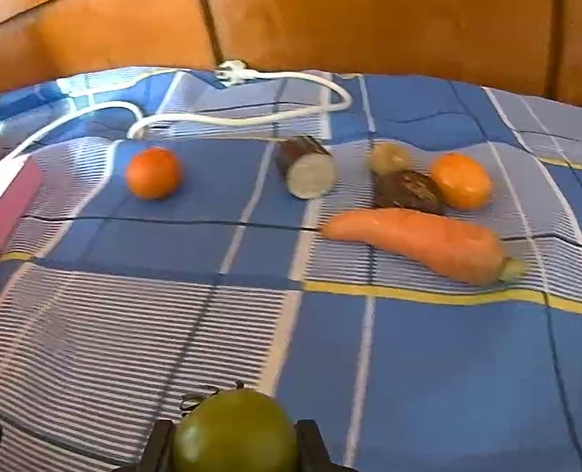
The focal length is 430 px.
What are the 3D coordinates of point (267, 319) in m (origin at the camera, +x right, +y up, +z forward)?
(-0.011, -0.038, 0.193)

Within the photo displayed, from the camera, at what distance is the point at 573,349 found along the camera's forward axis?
162mm

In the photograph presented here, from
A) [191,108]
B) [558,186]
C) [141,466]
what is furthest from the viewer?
[191,108]

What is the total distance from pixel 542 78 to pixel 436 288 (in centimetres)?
37.4

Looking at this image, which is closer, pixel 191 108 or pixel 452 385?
pixel 452 385

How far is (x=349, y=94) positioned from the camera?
0.384 metres

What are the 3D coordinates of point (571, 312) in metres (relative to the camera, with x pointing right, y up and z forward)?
(0.143, -0.031, 0.179)

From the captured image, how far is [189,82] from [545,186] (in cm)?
35.7

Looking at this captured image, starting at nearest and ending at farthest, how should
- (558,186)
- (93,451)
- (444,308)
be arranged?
1. (93,451)
2. (444,308)
3. (558,186)

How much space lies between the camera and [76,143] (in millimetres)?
345

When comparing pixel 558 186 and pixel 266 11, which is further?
pixel 266 11

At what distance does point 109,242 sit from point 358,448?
193 mm

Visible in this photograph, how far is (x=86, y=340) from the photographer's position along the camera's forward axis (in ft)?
0.616

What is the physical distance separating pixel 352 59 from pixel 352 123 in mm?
154

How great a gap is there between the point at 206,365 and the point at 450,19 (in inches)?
16.69

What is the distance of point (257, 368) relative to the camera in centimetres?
17.0

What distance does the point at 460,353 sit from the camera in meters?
0.169

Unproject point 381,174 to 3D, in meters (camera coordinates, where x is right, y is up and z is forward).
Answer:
(0.060, 0.042, 0.277)

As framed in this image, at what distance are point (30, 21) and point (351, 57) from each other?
1.326 feet

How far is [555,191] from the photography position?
25.7 centimetres

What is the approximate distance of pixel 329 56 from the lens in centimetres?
44.5

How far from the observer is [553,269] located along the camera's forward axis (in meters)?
0.203

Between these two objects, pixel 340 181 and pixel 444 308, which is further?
pixel 340 181
